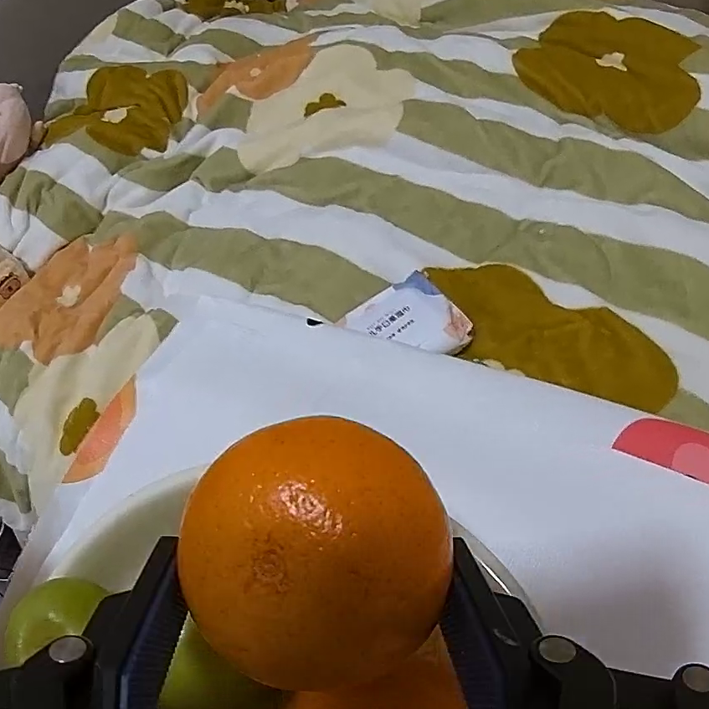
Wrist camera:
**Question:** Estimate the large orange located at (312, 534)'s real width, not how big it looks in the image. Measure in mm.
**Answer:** About 54 mm across.

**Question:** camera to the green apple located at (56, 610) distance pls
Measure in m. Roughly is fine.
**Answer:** About 0.14 m.

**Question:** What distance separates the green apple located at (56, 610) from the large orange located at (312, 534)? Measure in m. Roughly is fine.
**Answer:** 0.11 m

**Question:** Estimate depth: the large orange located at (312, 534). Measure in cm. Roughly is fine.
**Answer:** The large orange located at (312, 534) sits about 9 cm away.

